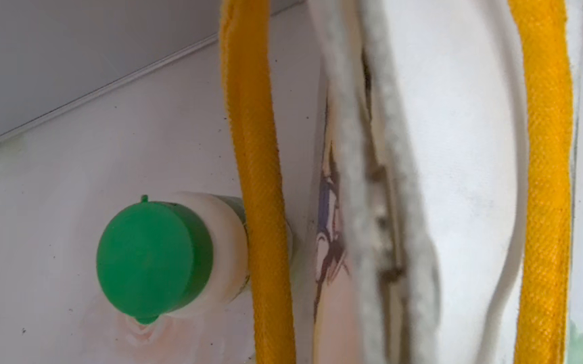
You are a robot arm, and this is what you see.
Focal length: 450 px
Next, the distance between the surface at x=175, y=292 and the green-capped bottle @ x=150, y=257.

1.5 cm

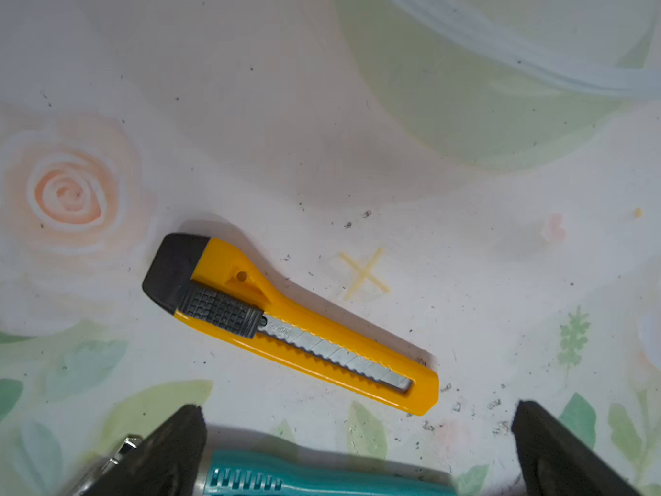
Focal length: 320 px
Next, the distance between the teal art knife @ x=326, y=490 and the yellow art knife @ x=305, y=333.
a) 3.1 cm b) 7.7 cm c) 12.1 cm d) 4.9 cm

b) 7.7 cm

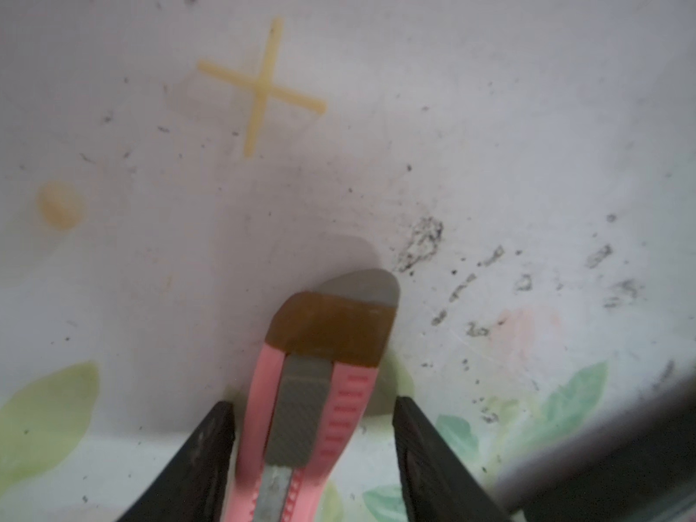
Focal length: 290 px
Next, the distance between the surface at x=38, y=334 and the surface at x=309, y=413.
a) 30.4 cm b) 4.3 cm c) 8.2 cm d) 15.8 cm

c) 8.2 cm

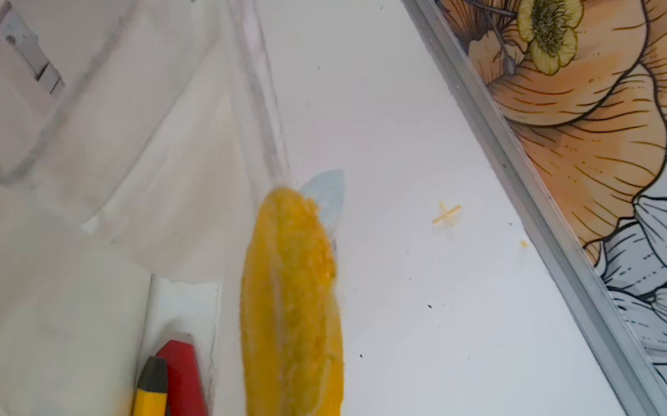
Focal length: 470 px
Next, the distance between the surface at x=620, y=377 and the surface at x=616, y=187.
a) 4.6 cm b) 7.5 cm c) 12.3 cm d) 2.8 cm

c) 12.3 cm

